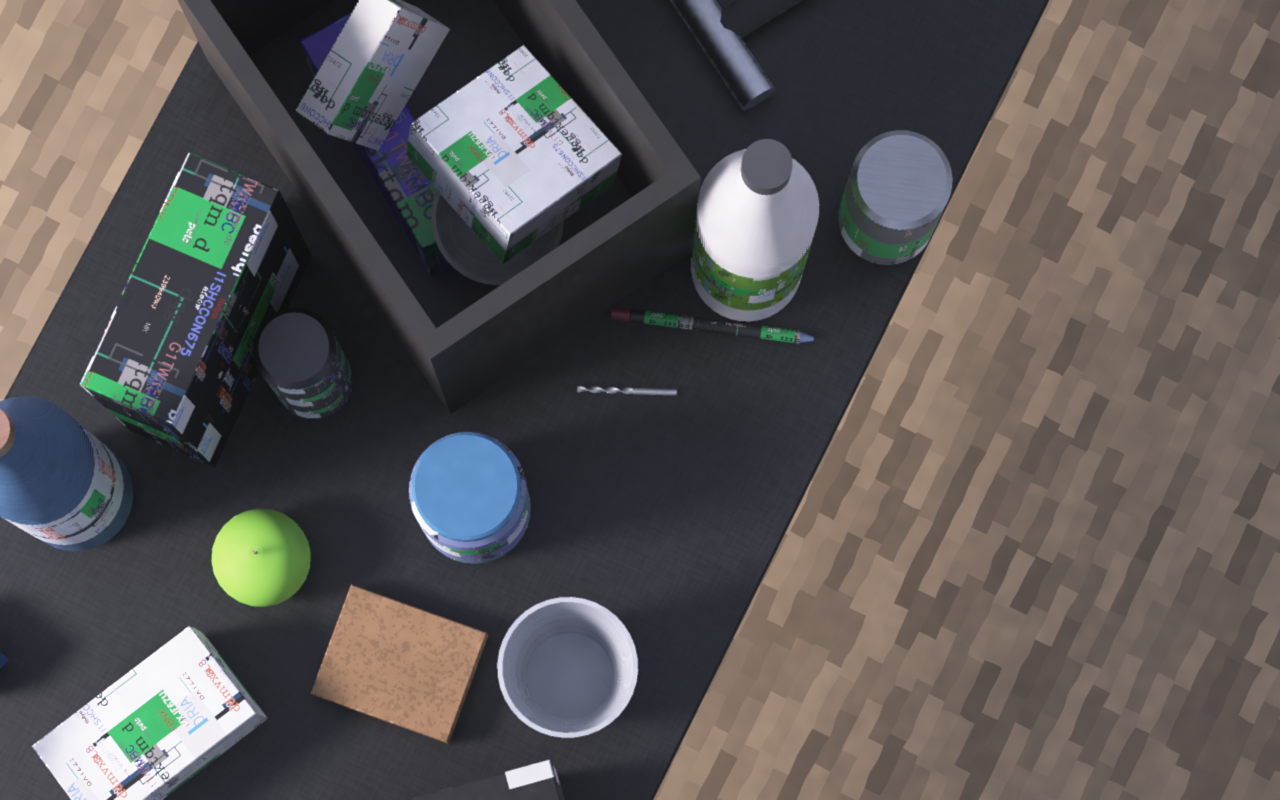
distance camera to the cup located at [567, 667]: 2.0 metres
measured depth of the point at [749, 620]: 2.9 metres
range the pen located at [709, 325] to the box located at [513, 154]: 0.2 metres
